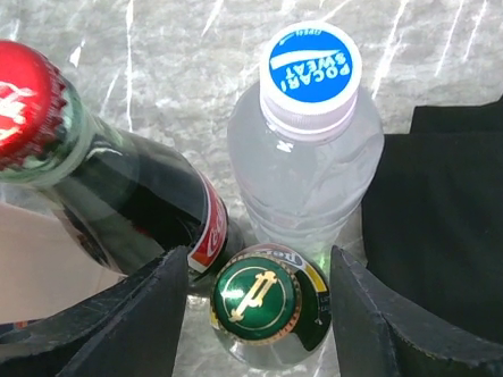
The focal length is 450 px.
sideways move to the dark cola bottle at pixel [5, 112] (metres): 0.046 left
